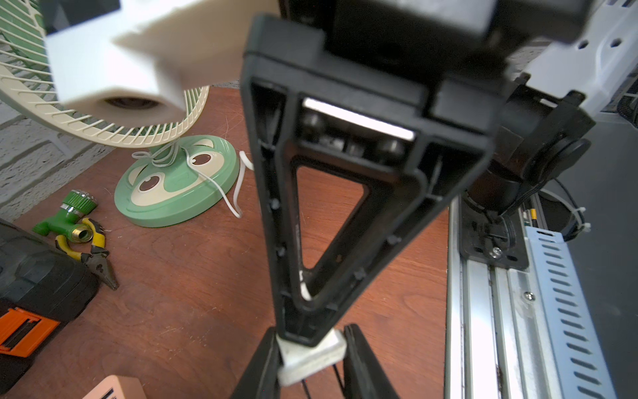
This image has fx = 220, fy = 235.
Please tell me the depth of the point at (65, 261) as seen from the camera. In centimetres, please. 25.8 cm from the camera.
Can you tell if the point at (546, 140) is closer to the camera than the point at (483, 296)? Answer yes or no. yes
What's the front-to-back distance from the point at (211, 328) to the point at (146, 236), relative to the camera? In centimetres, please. That's about 8.6 cm.
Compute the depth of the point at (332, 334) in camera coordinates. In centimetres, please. Roughly 8.3 cm from the viewpoint.
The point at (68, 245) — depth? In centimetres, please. About 34.1 cm from the camera.
